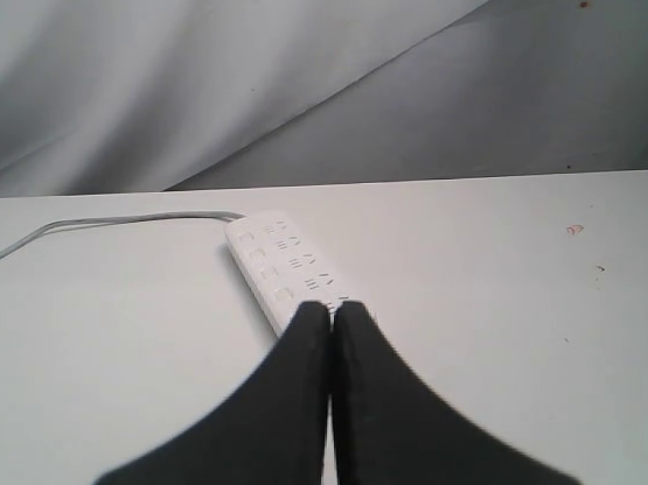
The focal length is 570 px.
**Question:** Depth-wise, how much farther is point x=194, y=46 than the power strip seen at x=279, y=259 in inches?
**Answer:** 16.4 inches more distance.

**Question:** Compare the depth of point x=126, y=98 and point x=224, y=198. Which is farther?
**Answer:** Point x=126, y=98 is deeper.

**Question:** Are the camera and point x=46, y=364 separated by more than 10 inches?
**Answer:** Yes.

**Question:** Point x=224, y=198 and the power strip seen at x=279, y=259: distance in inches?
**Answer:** Somewhere around 10.0 inches.

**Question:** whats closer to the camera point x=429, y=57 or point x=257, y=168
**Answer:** The nearer one is point x=429, y=57.

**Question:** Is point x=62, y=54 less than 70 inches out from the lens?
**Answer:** Yes.

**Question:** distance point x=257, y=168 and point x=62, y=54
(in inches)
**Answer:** approx 15.4 inches

